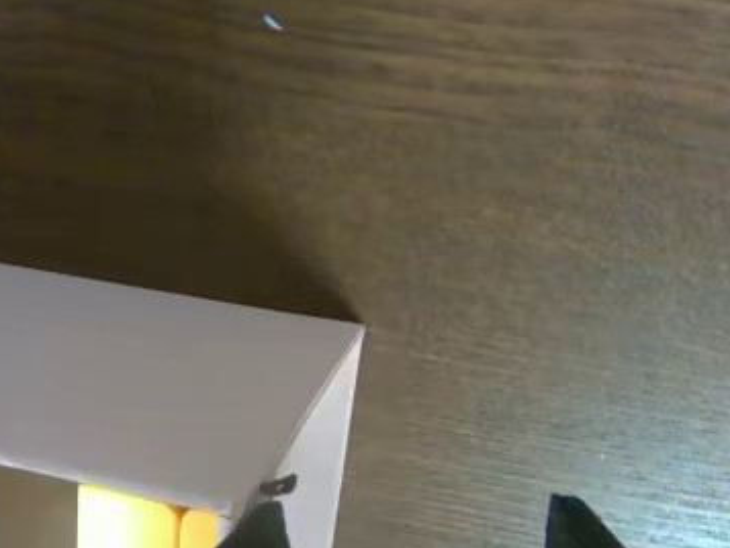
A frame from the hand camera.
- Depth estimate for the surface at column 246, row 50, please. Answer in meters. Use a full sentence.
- The distance from the camera to the surface at column 246, row 50 is 0.181 meters.
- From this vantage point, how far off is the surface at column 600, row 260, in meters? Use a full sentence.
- Measured from the camera, the surface at column 600, row 260 is 0.175 meters away.
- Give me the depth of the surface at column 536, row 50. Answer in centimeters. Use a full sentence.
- The surface at column 536, row 50 appears at a camera distance of 16.9 centimeters.
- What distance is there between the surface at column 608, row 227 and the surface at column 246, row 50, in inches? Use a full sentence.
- The direct distance between the surface at column 608, row 227 and the surface at column 246, row 50 works out to 4.2 inches.
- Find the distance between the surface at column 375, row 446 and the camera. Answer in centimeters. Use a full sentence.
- The surface at column 375, row 446 sits 19.4 centimeters from the camera.
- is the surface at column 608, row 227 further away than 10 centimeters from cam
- yes
